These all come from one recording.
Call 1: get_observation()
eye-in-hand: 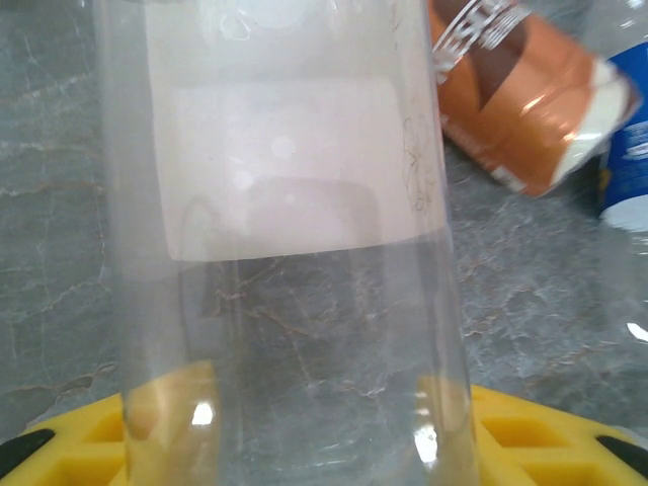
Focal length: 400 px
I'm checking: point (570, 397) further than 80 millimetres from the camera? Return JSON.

{"value": true}

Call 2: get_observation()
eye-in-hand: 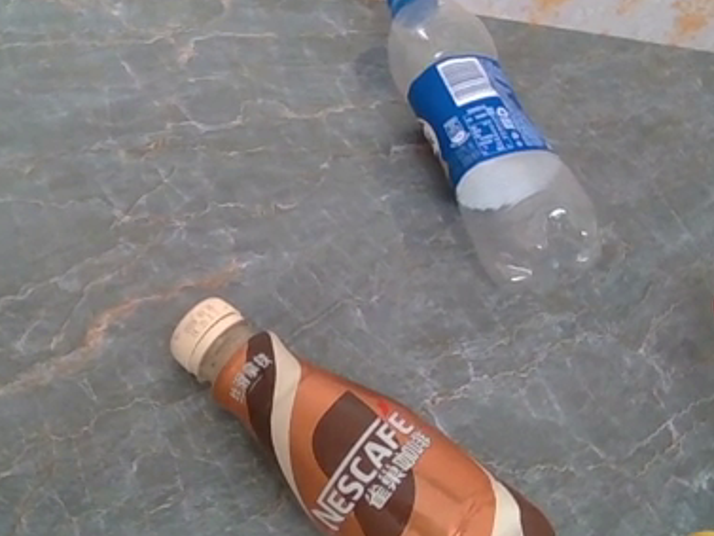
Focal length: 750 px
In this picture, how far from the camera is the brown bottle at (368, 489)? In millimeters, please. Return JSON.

{"value_mm": 261}

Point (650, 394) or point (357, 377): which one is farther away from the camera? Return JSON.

{"value": "point (650, 394)"}

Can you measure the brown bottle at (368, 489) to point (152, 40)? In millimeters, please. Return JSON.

{"value_mm": 303}

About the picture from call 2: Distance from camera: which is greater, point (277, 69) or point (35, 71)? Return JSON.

{"value": "point (277, 69)"}

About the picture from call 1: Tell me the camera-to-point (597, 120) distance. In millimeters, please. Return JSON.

{"value_mm": 143}

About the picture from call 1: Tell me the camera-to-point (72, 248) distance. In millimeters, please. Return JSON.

{"value_mm": 159}

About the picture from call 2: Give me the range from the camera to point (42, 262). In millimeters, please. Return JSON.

{"value_mm": 324}

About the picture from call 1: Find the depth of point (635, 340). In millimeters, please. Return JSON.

{"value_mm": 194}

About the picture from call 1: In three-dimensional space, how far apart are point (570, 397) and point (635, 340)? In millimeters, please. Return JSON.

{"value_mm": 48}

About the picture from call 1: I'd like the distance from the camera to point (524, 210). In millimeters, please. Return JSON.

{"value_mm": 202}

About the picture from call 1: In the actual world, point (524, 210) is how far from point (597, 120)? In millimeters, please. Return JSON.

{"value_mm": 65}

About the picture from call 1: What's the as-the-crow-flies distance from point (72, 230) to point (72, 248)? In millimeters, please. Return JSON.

{"value_mm": 8}

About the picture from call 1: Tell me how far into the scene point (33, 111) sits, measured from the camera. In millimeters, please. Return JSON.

{"value_mm": 170}

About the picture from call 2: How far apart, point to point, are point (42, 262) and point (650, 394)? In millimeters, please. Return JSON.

{"value_mm": 318}

